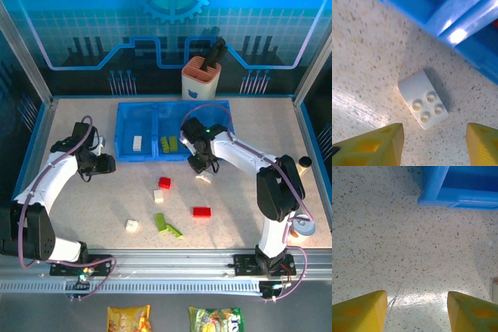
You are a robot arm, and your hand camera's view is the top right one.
camera-to-small white four-stud brick at (x=424, y=105) distance (millimetres): 154
breadth of the small white four-stud brick at (x=424, y=105) (millimetres): 31
physical length of the small white four-stud brick at (x=424, y=105) (millimetres): 58
